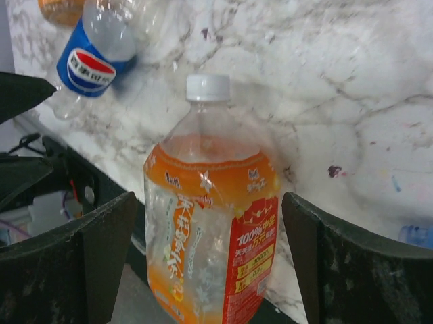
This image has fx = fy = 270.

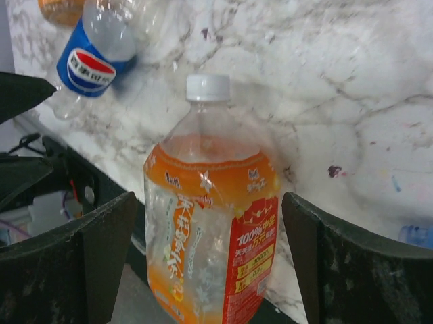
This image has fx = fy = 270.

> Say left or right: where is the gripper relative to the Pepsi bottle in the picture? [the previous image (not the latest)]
right
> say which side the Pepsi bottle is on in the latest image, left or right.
left
